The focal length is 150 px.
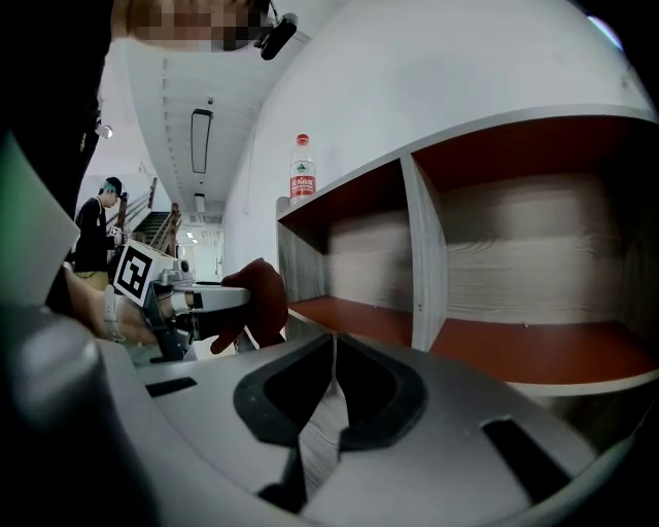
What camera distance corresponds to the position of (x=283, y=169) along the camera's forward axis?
62.8 centimetres

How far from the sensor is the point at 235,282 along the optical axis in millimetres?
191

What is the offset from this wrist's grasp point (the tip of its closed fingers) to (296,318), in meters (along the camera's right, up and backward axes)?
(-0.084, -0.096, -0.269)

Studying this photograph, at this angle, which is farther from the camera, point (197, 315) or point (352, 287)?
point (352, 287)

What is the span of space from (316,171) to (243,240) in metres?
1.138

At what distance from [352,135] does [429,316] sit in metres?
0.418

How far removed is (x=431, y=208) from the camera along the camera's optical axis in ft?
0.519

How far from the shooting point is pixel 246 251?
1191mm

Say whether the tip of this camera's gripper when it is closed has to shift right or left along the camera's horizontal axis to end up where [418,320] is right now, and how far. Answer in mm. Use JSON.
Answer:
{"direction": "right", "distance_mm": 87}

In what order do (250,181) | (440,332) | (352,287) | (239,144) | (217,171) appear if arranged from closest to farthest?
1. (440,332)
2. (352,287)
3. (250,181)
4. (239,144)
5. (217,171)

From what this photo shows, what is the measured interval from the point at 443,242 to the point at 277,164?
793mm

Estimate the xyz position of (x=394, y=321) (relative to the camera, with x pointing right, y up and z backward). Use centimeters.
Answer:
(9.9, -9.8, -22.7)

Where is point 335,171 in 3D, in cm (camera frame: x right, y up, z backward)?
(0.9, 23.5, -38.2)

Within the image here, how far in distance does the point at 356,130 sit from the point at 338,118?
0.350ft

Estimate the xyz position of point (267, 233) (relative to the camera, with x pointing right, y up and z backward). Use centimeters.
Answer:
(-34.5, 14.2, -78.8)

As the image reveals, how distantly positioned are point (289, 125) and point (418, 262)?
2.732ft

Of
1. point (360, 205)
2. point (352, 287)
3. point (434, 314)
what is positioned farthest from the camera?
point (352, 287)

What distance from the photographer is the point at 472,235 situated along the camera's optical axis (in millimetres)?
181

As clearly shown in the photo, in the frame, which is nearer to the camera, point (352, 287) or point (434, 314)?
point (434, 314)

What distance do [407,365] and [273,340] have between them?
0.203 meters

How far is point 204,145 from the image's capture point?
4.462 feet

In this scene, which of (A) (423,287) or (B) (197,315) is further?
(B) (197,315)

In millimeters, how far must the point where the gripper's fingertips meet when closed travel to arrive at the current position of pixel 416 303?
89

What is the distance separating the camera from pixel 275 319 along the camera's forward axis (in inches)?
8.21

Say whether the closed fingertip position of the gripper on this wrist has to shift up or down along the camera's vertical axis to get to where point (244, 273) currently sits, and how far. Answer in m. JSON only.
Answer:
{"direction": "up", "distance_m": 0.035}

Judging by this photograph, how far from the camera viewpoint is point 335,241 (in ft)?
1.317

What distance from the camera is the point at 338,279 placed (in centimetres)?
39.8
